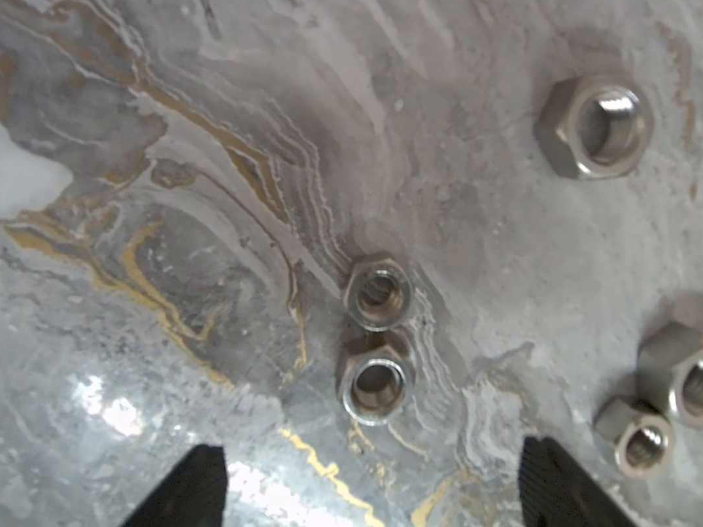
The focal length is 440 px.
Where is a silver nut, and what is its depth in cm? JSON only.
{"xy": [596, 125], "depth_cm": 11.6}
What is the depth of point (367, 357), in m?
0.108
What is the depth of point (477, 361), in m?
0.122
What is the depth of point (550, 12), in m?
0.112
